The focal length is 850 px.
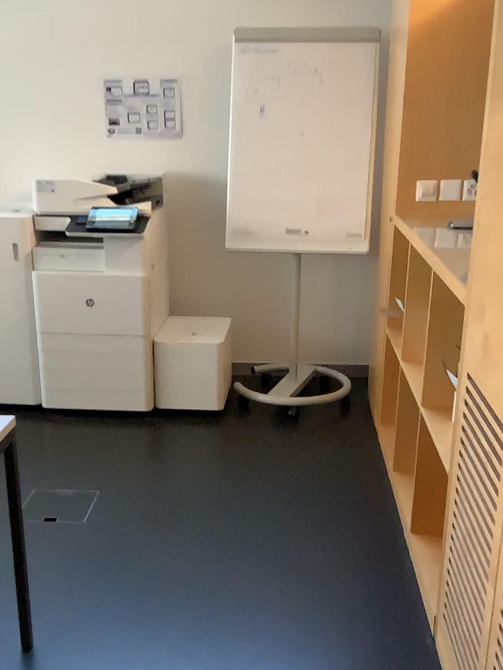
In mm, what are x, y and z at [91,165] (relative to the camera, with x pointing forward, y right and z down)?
(4747, -885, -933)

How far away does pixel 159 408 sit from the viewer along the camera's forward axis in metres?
4.36

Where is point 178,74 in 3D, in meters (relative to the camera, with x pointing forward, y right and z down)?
(4.61, -0.39, -1.38)

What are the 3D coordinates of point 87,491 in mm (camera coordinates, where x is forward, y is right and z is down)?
(3435, -672, 643)

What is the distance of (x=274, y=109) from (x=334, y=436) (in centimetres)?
163

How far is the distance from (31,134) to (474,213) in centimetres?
318

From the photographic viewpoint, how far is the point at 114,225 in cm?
407

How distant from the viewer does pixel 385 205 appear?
418 cm

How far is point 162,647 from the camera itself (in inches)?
96.3

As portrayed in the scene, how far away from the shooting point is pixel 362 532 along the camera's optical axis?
3.17 meters

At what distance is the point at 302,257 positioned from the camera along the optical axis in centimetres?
453

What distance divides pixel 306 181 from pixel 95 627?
2.53 meters

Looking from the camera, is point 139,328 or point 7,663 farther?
point 139,328

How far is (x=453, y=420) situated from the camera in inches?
94.8

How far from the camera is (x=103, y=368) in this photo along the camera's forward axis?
4.26 meters

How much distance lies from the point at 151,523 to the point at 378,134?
2249 millimetres

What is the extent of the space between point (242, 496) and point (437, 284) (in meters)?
1.17

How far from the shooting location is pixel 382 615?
262 centimetres

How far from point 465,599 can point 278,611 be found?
72 centimetres
